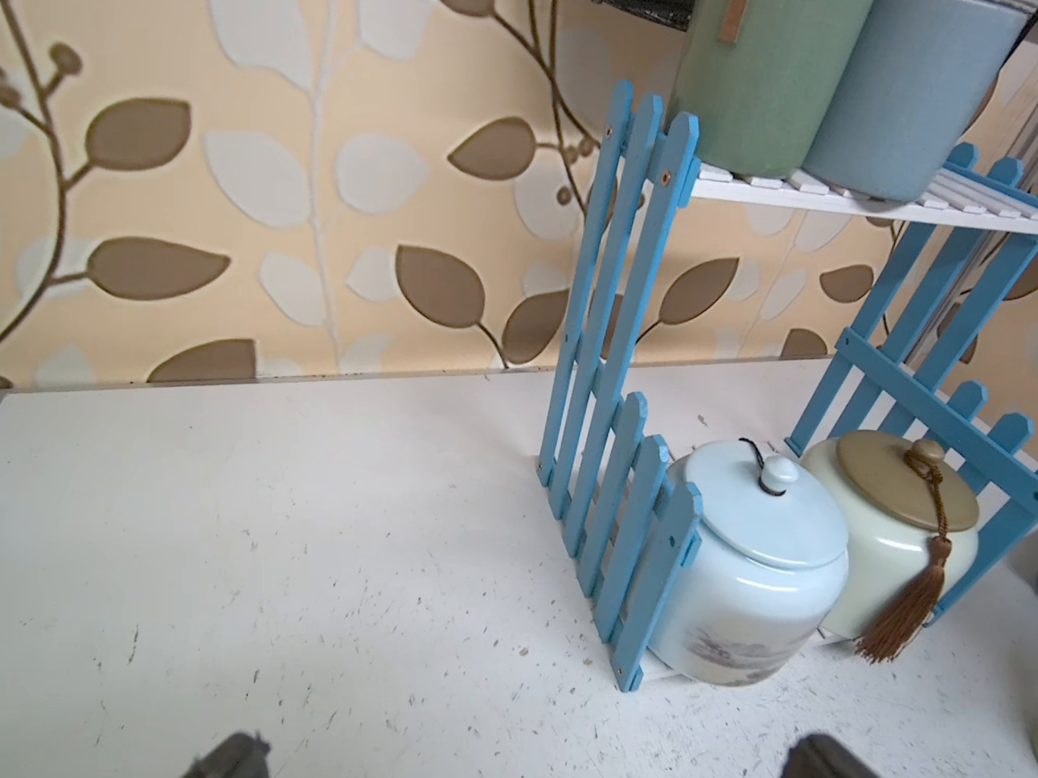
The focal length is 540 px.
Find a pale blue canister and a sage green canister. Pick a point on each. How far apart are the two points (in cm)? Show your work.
Pale blue canister: pixel (944, 24), depth: about 25.0 cm
Sage green canister: pixel (772, 27), depth: about 23.7 cm
Difference across the image: about 8.7 cm
Depth difference = 25.0 - 23.7 = 1.3 cm
Distance = sqrt(difference across the image^2 + depth difference^2) = sqrt(8.7^2 + 1.3^2) = 8.8 cm
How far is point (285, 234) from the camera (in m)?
0.487
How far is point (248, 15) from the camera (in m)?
0.392
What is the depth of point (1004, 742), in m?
0.384
